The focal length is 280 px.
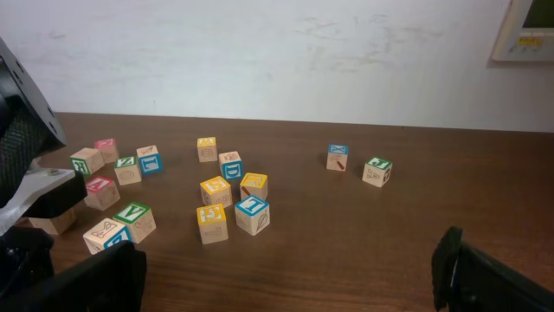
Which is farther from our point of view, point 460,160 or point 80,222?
point 460,160

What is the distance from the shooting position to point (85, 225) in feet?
1.143

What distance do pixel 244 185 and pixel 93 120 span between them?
1.553ft

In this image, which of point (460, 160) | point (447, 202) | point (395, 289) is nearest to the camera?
point (395, 289)

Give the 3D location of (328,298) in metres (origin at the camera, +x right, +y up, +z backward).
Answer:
(0.051, -0.135, -0.264)

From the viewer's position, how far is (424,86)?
1.841ft

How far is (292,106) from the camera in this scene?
0.613 metres

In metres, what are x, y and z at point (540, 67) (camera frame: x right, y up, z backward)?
(0.496, 0.164, -0.520)

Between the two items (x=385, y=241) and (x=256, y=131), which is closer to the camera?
(x=385, y=241)

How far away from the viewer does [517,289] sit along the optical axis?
0.204 feet

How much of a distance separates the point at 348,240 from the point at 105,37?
614 mm

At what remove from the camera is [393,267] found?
294 millimetres

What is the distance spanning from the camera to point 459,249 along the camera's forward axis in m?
0.082

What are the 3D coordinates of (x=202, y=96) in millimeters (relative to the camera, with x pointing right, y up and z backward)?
(-159, 130, -624)

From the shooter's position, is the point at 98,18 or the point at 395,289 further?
the point at 98,18

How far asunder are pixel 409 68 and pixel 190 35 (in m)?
0.439

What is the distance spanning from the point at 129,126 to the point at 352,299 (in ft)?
1.830

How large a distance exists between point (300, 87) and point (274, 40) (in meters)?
0.108

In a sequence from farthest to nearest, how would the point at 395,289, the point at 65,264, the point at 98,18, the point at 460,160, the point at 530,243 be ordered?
the point at 98,18
the point at 460,160
the point at 530,243
the point at 65,264
the point at 395,289

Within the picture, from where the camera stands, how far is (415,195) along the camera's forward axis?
40.0cm

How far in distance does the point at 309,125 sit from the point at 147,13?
0.395m

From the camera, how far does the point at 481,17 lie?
1.609ft

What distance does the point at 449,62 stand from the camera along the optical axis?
533mm
